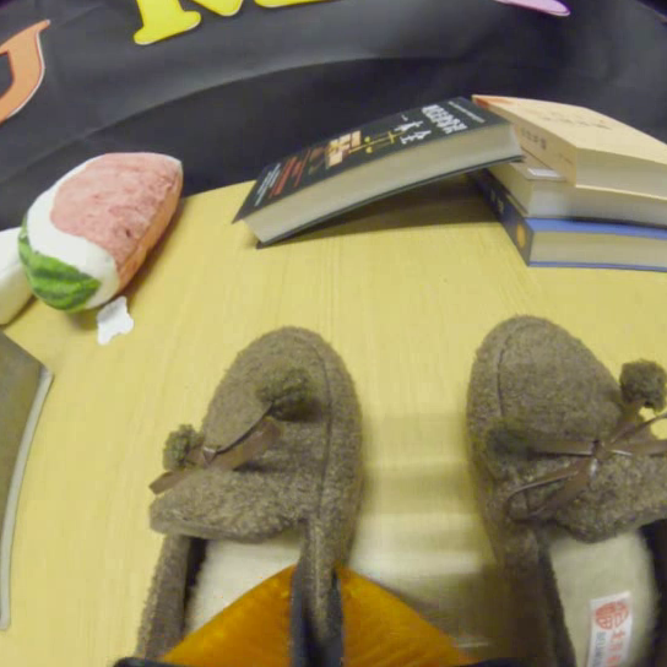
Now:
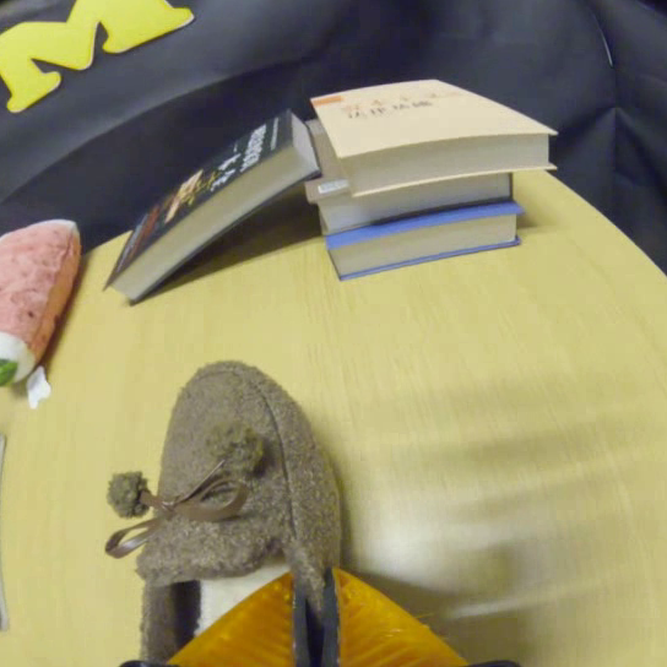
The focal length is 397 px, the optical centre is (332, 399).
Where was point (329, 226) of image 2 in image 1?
[529, 209]
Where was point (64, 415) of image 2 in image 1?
[149, 357]
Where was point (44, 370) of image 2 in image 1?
[127, 302]
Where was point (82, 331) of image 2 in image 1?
[182, 269]
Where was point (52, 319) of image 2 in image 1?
[146, 248]
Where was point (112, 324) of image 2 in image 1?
[228, 264]
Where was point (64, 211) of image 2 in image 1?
[161, 154]
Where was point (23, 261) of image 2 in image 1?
[128, 179]
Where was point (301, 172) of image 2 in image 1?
[505, 151]
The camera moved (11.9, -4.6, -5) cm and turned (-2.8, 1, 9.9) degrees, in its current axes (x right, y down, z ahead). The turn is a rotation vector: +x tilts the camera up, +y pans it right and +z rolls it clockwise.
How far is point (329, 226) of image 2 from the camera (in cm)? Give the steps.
In image 1: (529, 209)
Lens distortion: too large to triangulate
Depth by eye ≈ 28.4 cm
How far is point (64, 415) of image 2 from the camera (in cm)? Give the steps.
In image 1: (149, 357)
Lens distortion: too large to triangulate
Depth by eye ≈ 33.2 cm
